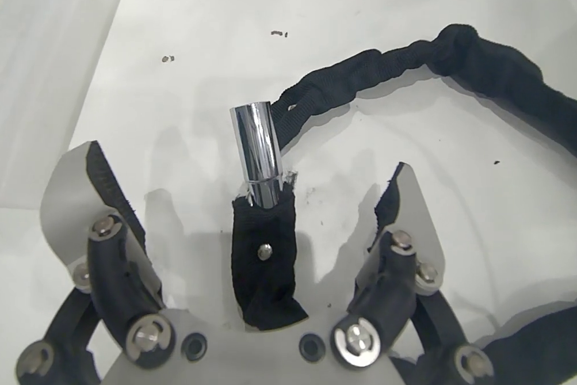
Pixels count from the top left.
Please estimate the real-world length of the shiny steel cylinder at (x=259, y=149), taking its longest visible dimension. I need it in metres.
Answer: Looks like 0.04 m.
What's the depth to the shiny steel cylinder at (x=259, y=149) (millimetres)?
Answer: About 117 mm from the camera.
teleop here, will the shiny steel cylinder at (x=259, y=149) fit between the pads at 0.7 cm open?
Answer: no
